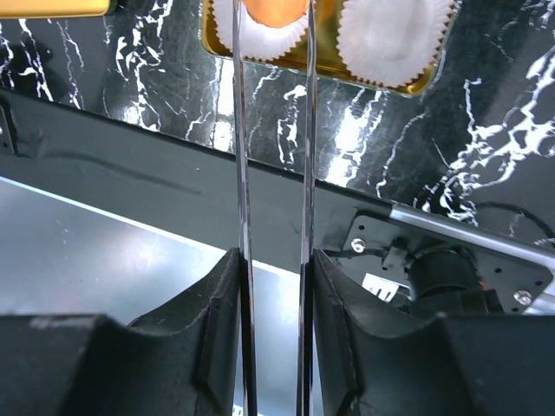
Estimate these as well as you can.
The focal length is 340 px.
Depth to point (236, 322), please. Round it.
Looks like 4 in.

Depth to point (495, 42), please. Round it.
Looks like 10 in.

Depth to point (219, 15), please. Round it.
Looks like 10 in.

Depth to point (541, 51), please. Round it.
Looks like 10 in.

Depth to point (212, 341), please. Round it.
Looks like 3 in.

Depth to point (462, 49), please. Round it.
Looks like 10 in.

